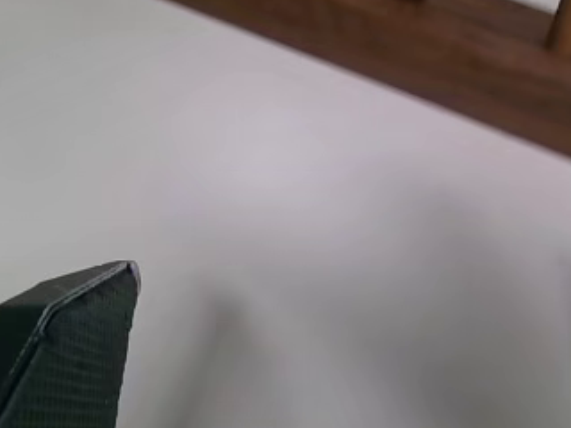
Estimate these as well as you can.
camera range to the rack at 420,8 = 16.8 centimeters
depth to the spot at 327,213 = 15.5 centimeters
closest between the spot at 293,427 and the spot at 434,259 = the spot at 293,427
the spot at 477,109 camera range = 16.9 centimeters
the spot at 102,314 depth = 9.0 centimeters
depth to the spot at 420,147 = 16.8 centimeters
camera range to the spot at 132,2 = 21.0 centimeters
